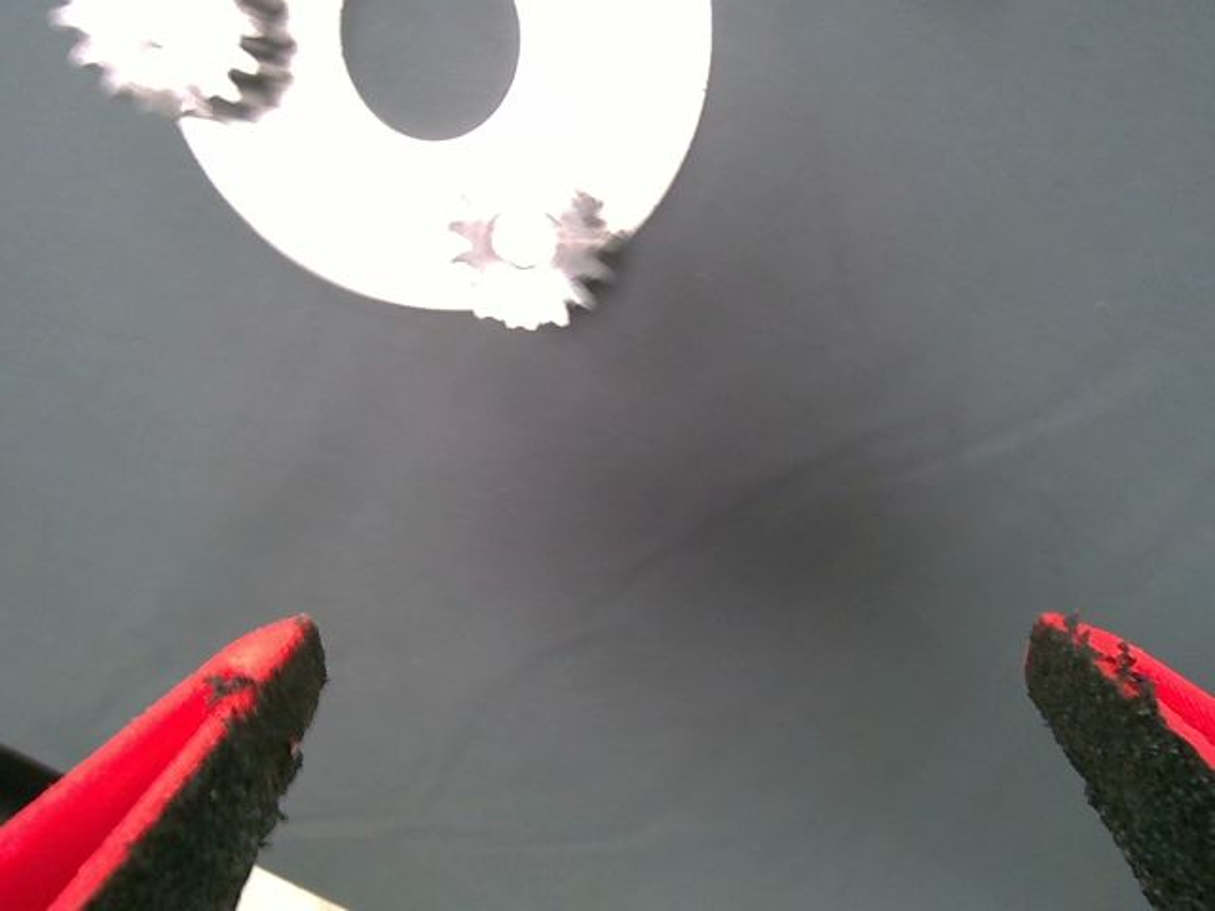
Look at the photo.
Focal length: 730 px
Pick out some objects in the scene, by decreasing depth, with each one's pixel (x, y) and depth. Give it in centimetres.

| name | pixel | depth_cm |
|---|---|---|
| silver metal gear | [530, 268] | 18.5 |
| white ring plate | [604, 101] | 18.5 |
| silver metal gear | [209, 59] | 15.9 |

